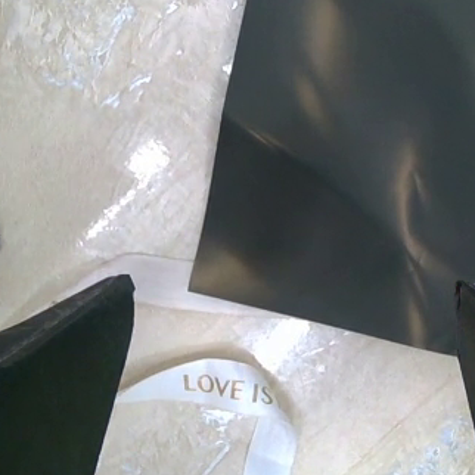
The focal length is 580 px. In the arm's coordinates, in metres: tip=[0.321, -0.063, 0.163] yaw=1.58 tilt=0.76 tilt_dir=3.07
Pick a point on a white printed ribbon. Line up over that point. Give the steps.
White printed ribbon: pixel (223, 384)
Spot straight below the gripper: (282, 220)
Error right in the image ≈ -0.030 m
Error up in the image ≈ -0.083 m
Image right, in the arm's axes = (cos(yaw), sin(yaw)) = (cos(1.58), sin(1.58)) = (-0.009, 1.000)
Image up, in the arm's axes = (-sin(yaw), cos(yaw)) = (-1.000, -0.009)
Move = error right × image right + error up × image up = -0.030 × (-0.009, 1.000) + (-0.083) × (-1.000, -0.009) = (0.083, -0.029) m
Target = tip + move = (0.321, -0.063) + (0.083, -0.029) = (0.404, -0.092) m
Distance to move = √(0.083² + (-0.029)²) = 0.088 m
Lined up to begin with (within 0.02 m)? 0.088 ≥ 0.02, so no
